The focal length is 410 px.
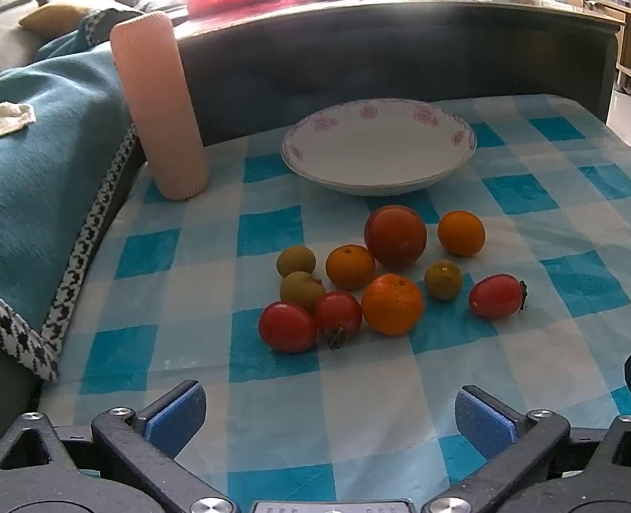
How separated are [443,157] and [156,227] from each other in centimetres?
26.7

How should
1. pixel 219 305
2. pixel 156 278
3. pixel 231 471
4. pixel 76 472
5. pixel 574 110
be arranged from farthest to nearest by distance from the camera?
pixel 574 110 > pixel 156 278 > pixel 219 305 > pixel 231 471 > pixel 76 472

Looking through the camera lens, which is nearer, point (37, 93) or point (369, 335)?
point (369, 335)

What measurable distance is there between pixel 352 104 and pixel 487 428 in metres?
0.379

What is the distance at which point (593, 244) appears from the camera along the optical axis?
254 mm

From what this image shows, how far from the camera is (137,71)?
0.288 m

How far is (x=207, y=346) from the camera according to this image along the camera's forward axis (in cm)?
24.2

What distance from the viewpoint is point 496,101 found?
1.417 ft

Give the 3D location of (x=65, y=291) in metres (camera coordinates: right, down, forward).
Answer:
(-0.190, 0.022, 0.265)

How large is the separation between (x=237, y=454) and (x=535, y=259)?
0.229m

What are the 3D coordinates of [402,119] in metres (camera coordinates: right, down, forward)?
(0.089, -0.145, 0.401)

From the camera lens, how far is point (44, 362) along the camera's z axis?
218mm

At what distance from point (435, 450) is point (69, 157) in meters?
0.347

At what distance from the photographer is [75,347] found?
0.252 m

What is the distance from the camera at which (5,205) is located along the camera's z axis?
0.214 m

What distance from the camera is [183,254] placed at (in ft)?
1.032

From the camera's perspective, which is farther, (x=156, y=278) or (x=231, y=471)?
(x=156, y=278)

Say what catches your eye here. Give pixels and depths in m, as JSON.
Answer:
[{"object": "teal blanket", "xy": [10, 147], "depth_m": 0.235}, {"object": "tall pink ribbed cylinder", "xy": [160, 106], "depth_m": 0.314}, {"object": "white bowl", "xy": [378, 149], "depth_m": 0.379}]
